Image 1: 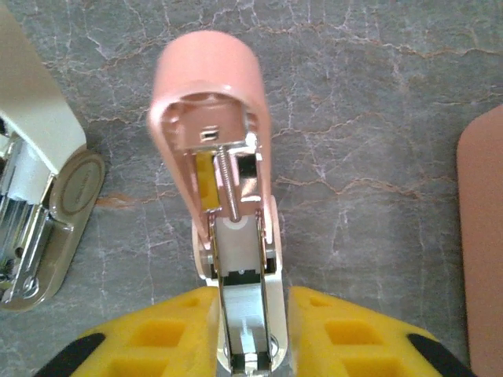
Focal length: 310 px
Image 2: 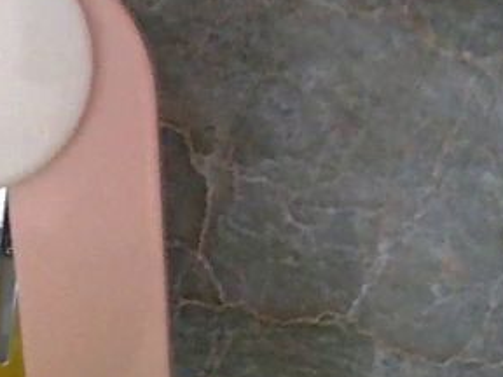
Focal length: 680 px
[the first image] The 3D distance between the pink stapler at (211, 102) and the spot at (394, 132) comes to 8.8 cm.
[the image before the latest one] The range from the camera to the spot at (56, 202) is 9.4 cm.
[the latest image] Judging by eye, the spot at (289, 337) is 9.8 cm from the camera.
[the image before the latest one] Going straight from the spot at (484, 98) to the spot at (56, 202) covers 15.8 cm.
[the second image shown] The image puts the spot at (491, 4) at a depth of 9.1 cm.
